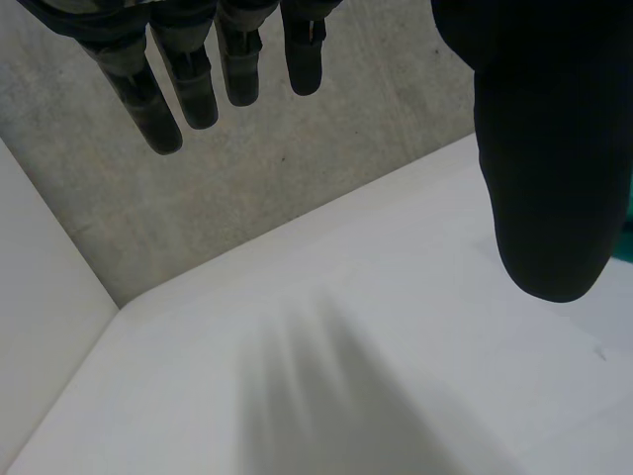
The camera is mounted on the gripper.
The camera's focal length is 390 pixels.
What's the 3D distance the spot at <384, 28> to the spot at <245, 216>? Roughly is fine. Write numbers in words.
thirty-eight centimetres
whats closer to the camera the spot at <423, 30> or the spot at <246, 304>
the spot at <246, 304>
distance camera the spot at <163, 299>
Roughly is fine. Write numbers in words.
fifty-eight centimetres
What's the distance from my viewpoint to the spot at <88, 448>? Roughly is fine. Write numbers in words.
thirty-two centimetres
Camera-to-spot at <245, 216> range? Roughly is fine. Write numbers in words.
sixty-six centimetres
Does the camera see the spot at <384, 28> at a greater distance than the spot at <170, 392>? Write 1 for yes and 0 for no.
1
